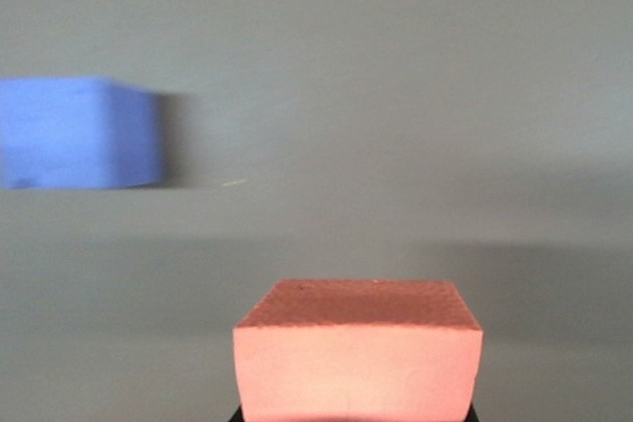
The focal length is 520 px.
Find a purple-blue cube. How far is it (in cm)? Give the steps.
Position in the image: (60, 132)
Edges: (72, 78), (72, 187)
Apparent size = 187 - 78 = 109 px
True size: about 5.9 cm
Distance = focal length * true size / apparent size = 520 * 5.9 / 109 = 28.1 cm
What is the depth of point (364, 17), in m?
0.322
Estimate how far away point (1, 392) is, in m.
0.356
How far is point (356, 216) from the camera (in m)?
0.341
